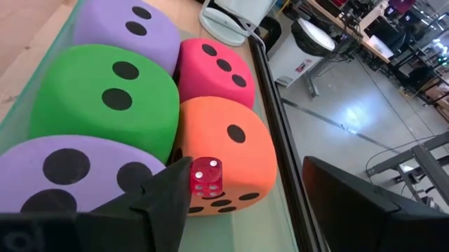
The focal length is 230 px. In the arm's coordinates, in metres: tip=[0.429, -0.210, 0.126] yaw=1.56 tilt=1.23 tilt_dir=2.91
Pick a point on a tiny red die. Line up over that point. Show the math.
Tiny red die: at (207, 177)
Spot straight below the gripper: (213, 198)
Offset right in the image ≈ -0.019 m
Offset up in the image ≈ -0.009 m (as if seen from straight overhead; perspective puts the point's pixel above the landing spot)
Image right, in the arm's axes = (cos(yaw), sin(yaw)) = (cos(1.56), sin(1.56)) = (0.011, 1.000)
Image up, in the arm's axes = (-sin(yaw), cos(yaw)) = (-1.000, 0.011)
Move = offset right × image right + offset up × image up = -0.019 × (0.011, 1.000) + (-0.009) × (-1.000, 0.011) = (0.009, -0.019) m
Target = tip + move = (0.429, -0.210) + (0.009, -0.019) = (0.438, -0.229) m
Length of the move = √(0.009² + (-0.019)²) = 0.021 m
Lined up before the move (within 0.02 m)? 0.021 ≥ 0.02, so no
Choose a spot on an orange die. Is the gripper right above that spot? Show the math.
Orange die: at (231, 151)
Spot straight below the gripper: (213, 198)
Offset right in the image ≈ 0.012 m
Offset up in the image ≈ 0.039 m
Image right, in the arm's axes = (cos(yaw), sin(yaw)) = (cos(1.56), sin(1.56)) = (0.011, 1.000)
Image up, in the arm's axes = (-sin(yaw), cos(yaw)) = (-1.000, 0.011)
Move = offset right × image right + offset up × image up = 0.012 × (0.011, 1.000) + 0.039 × (-1.000, 0.011) = (-0.039, 0.012) m
Target = tip + move = (0.429, -0.210) + (-0.039, 0.012) = (0.390, -0.198) m
Length of the move = √((-0.039)² + 0.012²) = 0.041 m
Lined up (within 0.02 m)? 0.041 ≥ 0.02, so no
